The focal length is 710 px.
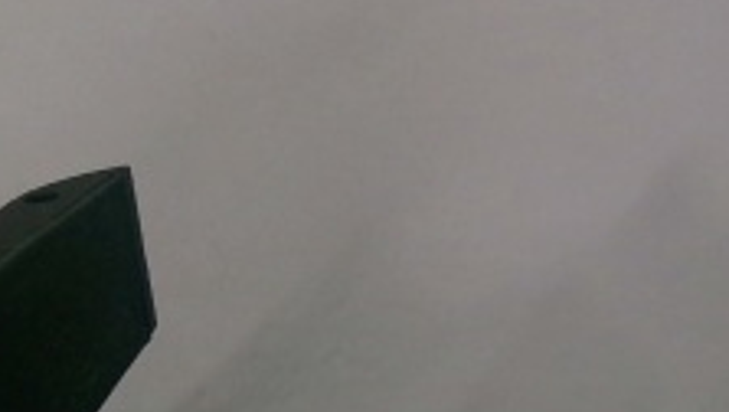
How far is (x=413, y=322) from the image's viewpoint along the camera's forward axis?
12.7 centimetres

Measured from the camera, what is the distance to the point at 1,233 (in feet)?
0.235

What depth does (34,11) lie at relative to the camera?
0.165 meters

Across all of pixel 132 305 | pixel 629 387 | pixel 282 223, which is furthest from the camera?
pixel 282 223

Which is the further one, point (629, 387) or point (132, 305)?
point (629, 387)

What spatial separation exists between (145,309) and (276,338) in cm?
4.5

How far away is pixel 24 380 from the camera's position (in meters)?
0.068

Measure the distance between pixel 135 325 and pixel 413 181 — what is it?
2.65 inches

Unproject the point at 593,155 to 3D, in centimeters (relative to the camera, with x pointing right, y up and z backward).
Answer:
(4.6, 1.0, -13.7)

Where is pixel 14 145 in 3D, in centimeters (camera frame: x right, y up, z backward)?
(-6.9, 1.2, -15.1)

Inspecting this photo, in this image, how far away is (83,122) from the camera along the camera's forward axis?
0.498ft

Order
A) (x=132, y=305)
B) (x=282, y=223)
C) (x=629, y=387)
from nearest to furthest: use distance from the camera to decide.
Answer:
(x=132, y=305), (x=629, y=387), (x=282, y=223)

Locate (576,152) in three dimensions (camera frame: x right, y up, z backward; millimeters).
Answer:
(43, 11, -138)

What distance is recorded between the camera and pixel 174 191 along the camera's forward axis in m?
0.143

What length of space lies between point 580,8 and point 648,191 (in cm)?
4.6

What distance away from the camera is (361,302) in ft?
0.425

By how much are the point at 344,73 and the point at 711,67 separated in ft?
0.254

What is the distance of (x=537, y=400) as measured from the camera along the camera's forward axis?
0.119 metres

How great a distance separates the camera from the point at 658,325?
12.1 cm

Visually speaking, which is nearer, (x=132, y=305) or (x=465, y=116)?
(x=132, y=305)

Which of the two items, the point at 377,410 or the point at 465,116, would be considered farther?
the point at 465,116

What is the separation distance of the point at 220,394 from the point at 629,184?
0.085 m

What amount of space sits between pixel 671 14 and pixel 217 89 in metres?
0.099
